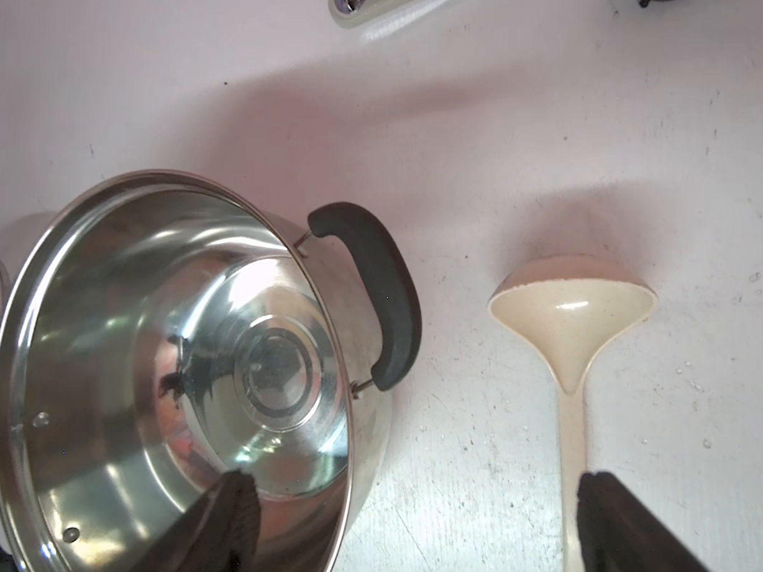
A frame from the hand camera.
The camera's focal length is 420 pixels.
measured fingertip distance to the steel pot at x=199, y=349:
13.2 inches
sideways offset of the spoon handle at x=571, y=411 from fingertips:
3.7 inches to the right
TCP advance needed to reach the spoon handle at x=571, y=411:
5.6 inches
